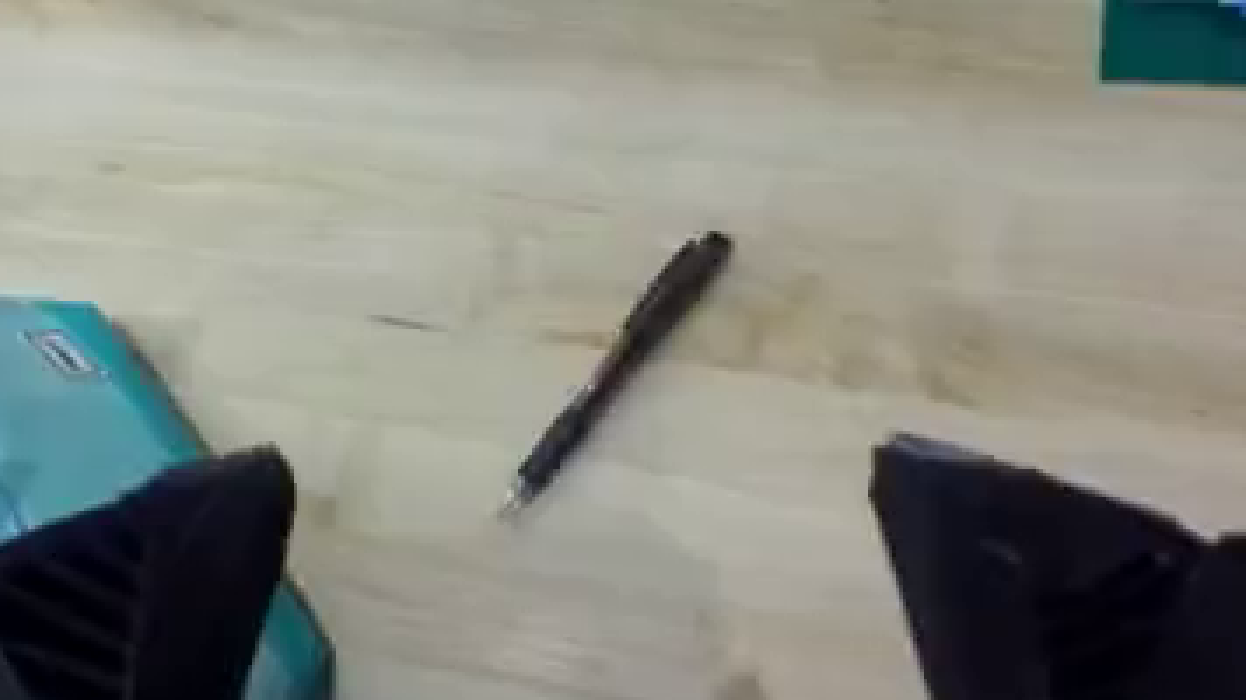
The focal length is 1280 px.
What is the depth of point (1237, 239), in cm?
47.8
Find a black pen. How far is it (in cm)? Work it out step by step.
Pixel: (694, 264)
Opposite edges: (500, 510), (721, 234)
Span in the image = √((721 - 500)² + (510 - 234)²) = 354 px
True span ≈ 14.1 cm
Depth = focal length · true span / span in the image = 1280 · 14.1 / 354 = 51.0 cm
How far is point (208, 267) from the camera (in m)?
0.575
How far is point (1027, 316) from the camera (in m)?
0.486
